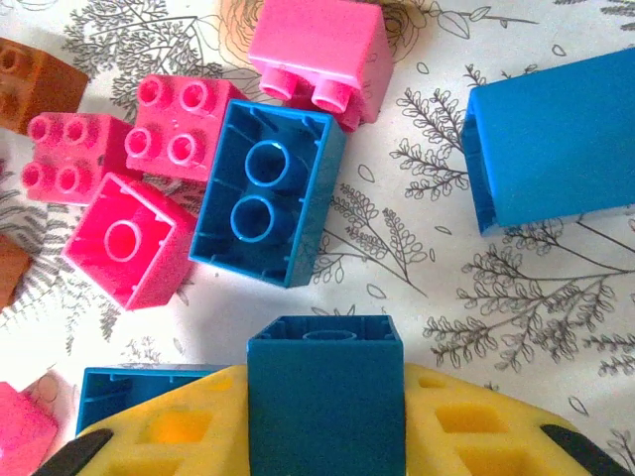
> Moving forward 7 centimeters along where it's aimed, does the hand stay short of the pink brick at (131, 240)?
Nope
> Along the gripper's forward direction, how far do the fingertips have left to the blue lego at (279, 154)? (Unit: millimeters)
43
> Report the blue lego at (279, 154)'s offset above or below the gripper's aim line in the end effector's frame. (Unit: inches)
up 1.8
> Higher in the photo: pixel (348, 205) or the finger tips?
Pixel (348, 205)
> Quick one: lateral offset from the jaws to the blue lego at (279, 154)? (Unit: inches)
left 0.5
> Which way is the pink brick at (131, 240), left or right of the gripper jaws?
left
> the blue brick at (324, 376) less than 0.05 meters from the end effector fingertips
Yep
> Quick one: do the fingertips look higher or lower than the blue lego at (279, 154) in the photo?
Lower
